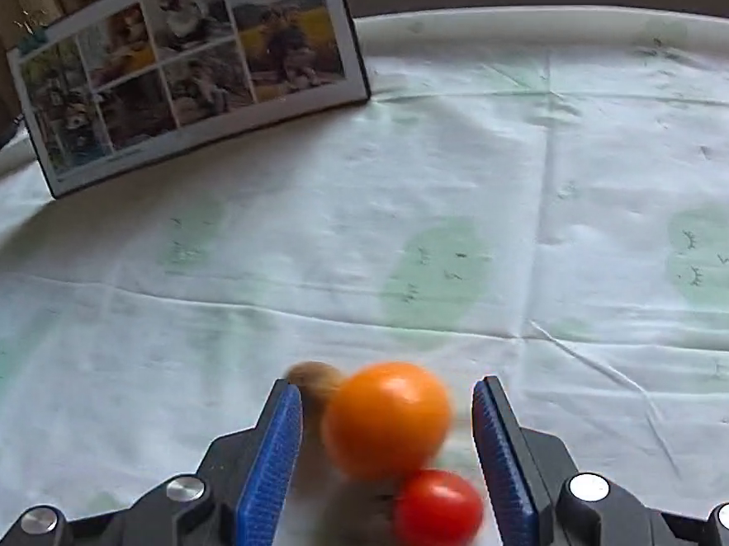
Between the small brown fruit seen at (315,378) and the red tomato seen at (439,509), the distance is 0.063 meters.
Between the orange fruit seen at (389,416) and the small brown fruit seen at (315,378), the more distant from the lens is the small brown fruit.
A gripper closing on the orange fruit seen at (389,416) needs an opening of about 0.038 meters.
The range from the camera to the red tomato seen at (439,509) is 0.129 meters.
